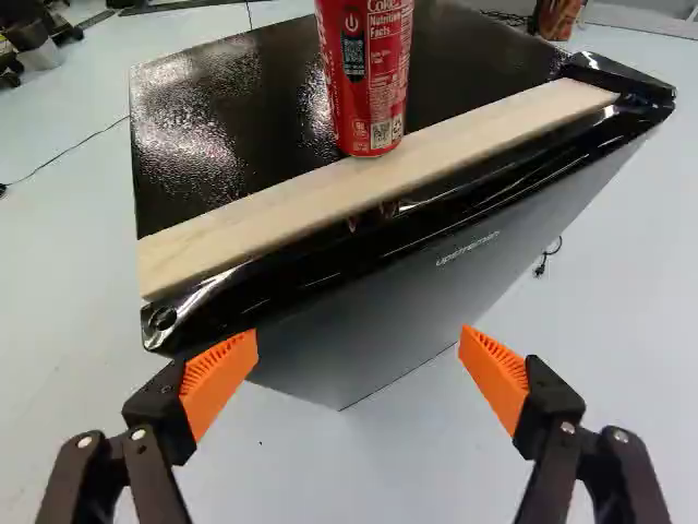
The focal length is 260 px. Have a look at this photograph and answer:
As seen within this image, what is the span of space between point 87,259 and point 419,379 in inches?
59.65

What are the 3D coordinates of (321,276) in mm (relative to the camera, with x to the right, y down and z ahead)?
(-28, 2, 187)

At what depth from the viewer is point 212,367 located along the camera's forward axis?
0.434 ft

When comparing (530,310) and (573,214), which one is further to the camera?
(530,310)

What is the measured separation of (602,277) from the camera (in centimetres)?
103.3

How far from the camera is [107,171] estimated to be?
147.2 centimetres

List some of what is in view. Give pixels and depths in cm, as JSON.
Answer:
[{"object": "red cylindrical can", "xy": [365, 76], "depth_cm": 15.9}]

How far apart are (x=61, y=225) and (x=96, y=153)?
0.608 metres

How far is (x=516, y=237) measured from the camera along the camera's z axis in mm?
293

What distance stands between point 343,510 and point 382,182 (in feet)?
2.793

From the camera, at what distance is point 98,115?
5.994 feet

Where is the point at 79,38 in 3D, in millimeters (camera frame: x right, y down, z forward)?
(-3250, -2724, 2772)

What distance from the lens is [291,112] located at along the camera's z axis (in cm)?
25.8

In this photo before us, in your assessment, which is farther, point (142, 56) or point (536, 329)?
point (142, 56)

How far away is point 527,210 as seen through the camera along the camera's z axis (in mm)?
245

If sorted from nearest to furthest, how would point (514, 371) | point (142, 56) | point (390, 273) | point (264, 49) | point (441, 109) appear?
point (514, 371) → point (390, 273) → point (441, 109) → point (264, 49) → point (142, 56)

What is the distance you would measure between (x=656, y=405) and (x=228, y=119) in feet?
4.401

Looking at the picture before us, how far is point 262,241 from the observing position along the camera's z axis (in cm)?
17.8
